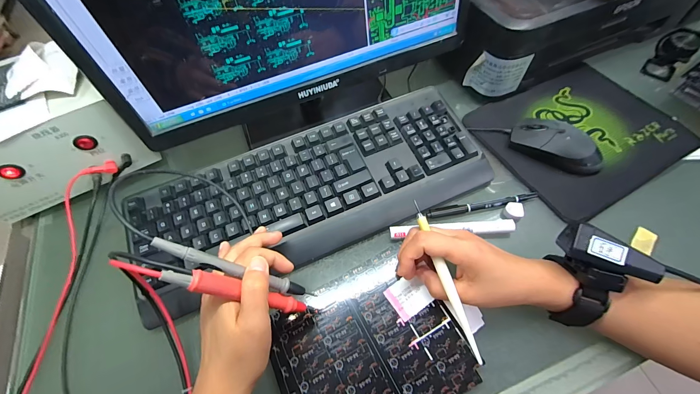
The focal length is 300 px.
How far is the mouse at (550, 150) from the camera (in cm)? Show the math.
Edge pixels: (513, 127), (603, 165)
Physical size across the line of sight ≈ 12.8 cm
Apparent size = √((603 − 513)² + (165 − 127)²) = 98 px
Depth = focal length × physical size / apparent size = 300 × 12.8 / 98 = 39.2 cm
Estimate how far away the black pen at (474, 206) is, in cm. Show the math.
Edge pixels: (425, 214), (537, 196)
Physical size across the line of sight ≈ 14.2 cm
Apparent size = √((537 − 425)² + (214 − 196)²) = 113 px
Depth = focal length × physical size / apparent size = 300 × 14.2 / 113 = 37.7 cm
